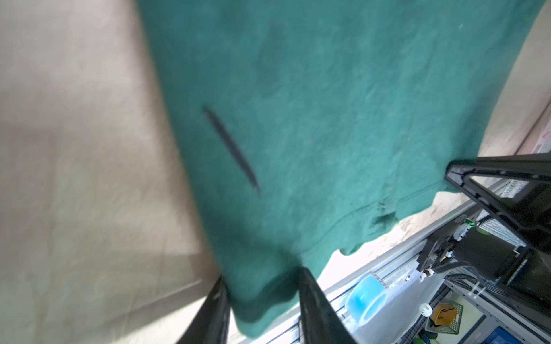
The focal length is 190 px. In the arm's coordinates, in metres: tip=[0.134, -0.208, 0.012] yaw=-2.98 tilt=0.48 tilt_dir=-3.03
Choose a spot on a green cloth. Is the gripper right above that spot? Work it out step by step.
Green cloth: pixel (351, 93)
Spot straight below the gripper: (264, 277)
Error right in the image ≈ 0.032 m
Error up in the image ≈ 0.079 m
Image right, in the arm's axes = (cos(yaw), sin(yaw)) = (cos(-2.98), sin(-2.98)) = (-0.987, -0.161)
Image up, in the arm's axes = (-sin(yaw), cos(yaw)) = (0.161, -0.987)
Move = error right × image right + error up × image up = 0.032 × (-0.987, -0.161) + 0.079 × (0.161, -0.987) = (-0.019, -0.083) m
New position = tip + move = (0.134, -0.208) + (-0.019, -0.083) = (0.115, -0.291) m
Length of the move = √((-0.019)² + (-0.083)²) = 0.085 m
Lined up (within 0.02 m)? 0.085 ≥ 0.02, so no
